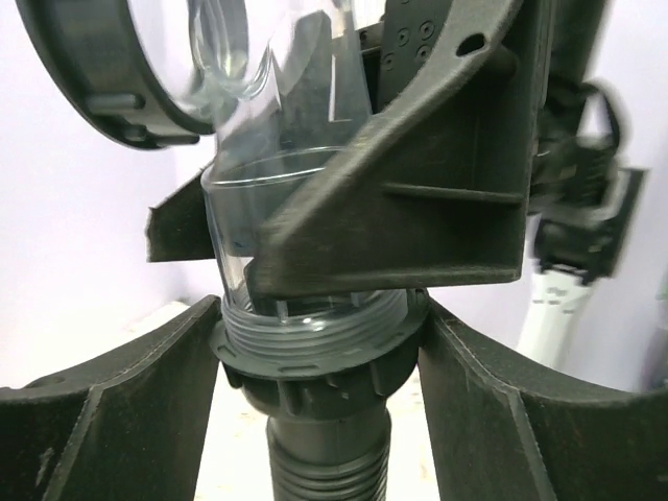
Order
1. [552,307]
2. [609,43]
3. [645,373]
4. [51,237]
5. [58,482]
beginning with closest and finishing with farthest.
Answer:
[58,482], [552,307], [609,43], [51,237], [645,373]

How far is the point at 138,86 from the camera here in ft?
0.313

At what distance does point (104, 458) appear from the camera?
0.071 m

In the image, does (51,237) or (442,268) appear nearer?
(442,268)

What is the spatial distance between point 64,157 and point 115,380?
2.535ft

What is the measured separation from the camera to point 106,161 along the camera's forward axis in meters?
0.773

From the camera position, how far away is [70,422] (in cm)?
6.2

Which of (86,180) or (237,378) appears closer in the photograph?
(237,378)

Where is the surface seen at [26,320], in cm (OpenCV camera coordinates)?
(-52.5, 11.1, 68.3)

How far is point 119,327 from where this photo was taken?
0.875m

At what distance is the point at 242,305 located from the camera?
109 mm

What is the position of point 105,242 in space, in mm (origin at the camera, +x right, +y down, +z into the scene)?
(-458, -25, 804)

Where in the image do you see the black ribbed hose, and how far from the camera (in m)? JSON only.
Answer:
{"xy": [329, 470], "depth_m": 0.124}

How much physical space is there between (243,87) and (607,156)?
21.8 cm

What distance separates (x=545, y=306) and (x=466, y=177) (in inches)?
16.90

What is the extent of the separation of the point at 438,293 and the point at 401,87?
73.3 centimetres

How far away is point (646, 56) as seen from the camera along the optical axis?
61.1 cm

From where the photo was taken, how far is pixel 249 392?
0.113 metres
